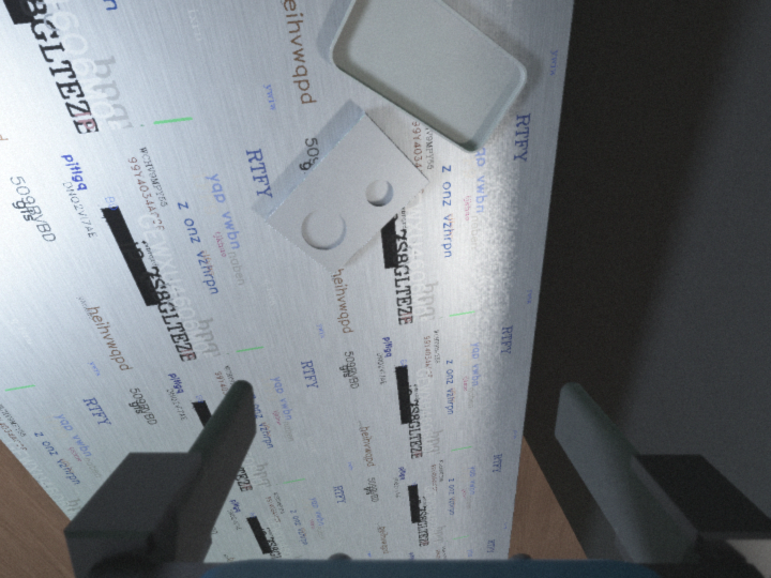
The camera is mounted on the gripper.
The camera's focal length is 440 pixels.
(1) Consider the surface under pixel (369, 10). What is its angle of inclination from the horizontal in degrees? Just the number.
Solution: 0
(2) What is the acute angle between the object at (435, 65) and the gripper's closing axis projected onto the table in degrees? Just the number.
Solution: 30
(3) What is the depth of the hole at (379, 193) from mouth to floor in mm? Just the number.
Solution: 5
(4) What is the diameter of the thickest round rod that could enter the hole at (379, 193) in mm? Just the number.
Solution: 24
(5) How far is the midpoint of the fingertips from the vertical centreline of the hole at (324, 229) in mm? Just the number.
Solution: 45
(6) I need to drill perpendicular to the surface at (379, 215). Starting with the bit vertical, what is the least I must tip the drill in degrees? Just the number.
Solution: 0
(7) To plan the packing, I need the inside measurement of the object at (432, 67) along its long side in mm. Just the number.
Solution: 141
